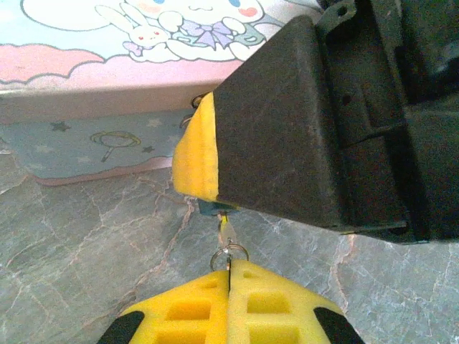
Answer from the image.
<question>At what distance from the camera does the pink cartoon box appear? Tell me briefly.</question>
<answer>The camera sees the pink cartoon box at a depth of 90 mm.</answer>
